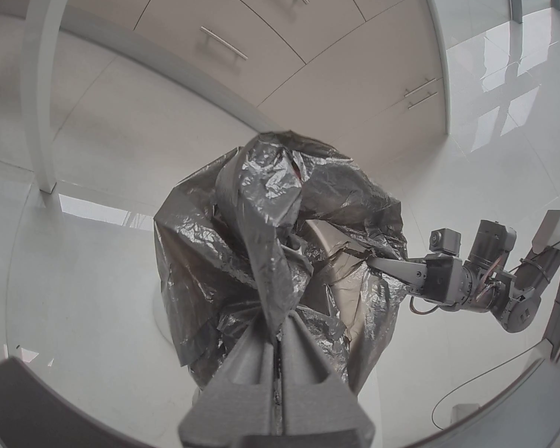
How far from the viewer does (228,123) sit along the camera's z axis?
25.41 inches

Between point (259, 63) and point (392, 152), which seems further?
point (392, 152)

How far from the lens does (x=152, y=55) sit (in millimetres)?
385

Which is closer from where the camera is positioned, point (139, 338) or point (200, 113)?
point (139, 338)

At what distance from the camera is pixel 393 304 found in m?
0.183

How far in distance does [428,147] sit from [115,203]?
4.400 feet

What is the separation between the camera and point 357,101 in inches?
24.55

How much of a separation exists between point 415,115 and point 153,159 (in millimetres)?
1024

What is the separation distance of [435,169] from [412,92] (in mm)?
465

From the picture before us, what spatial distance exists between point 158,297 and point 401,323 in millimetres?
1080

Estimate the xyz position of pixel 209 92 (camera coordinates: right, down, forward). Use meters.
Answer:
(-0.248, -0.466, 0.569)

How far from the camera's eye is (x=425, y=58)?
43.3cm

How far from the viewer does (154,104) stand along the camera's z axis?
0.417 m

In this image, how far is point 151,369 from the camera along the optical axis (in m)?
0.239

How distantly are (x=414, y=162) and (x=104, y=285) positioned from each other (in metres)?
1.324

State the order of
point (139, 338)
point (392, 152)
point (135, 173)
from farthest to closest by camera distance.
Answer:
point (392, 152)
point (135, 173)
point (139, 338)

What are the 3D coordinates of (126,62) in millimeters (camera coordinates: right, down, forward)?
(-465, -484, 361)

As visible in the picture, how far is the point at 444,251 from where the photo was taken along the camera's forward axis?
0.651 feet

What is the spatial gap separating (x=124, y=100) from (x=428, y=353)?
1540mm

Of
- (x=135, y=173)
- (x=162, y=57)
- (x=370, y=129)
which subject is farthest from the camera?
(x=370, y=129)

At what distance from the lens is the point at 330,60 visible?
1.521 ft

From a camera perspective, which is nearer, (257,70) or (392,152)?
(257,70)

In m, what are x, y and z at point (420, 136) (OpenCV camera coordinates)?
(0.752, -0.451, 0.827)
